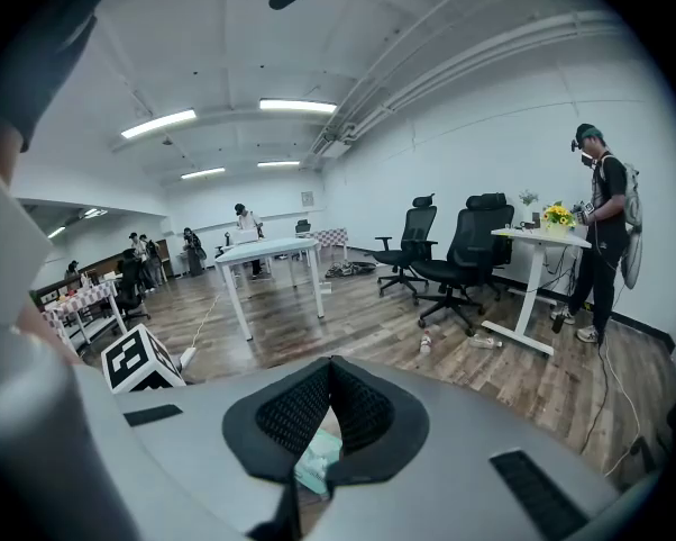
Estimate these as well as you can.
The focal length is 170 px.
Of the point at (326, 194) and the point at (437, 228), nearest the camera position is the point at (437, 228).
Seen from the camera, the point at (305, 207) lies further off than the point at (446, 342) by about 5.21 m.
The distance of the point at (300, 297) from the point at (326, 194) is about 5.32 m.
Between the point at (267, 174) and the point at (300, 297), the lens is nearest to the point at (300, 297).
The estimated depth of the point at (455, 257) from the camera is 1.45 m.
In the real scene, the point at (305, 207) and the point at (455, 257) are separated by 5.85 m, point to point.
